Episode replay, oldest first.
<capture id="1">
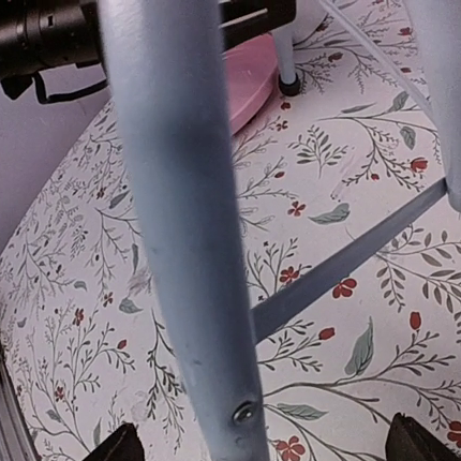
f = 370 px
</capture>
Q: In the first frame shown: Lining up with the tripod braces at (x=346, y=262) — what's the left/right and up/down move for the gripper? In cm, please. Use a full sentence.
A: For a straight-on approach to the tripod braces at (x=346, y=262), shift the end effector 2.3 cm to the right and 4.3 cm up.
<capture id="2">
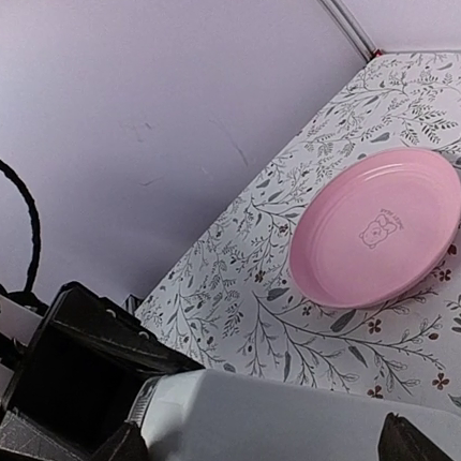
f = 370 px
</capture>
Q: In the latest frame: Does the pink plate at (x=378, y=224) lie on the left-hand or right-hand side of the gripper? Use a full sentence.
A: With the gripper as reference, the pink plate at (x=378, y=224) sits to the right.
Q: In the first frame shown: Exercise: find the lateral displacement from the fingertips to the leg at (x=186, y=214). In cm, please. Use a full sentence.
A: The lateral offset of the leg at (x=186, y=214) from the gripper fingertips is 1.0 cm to the left.
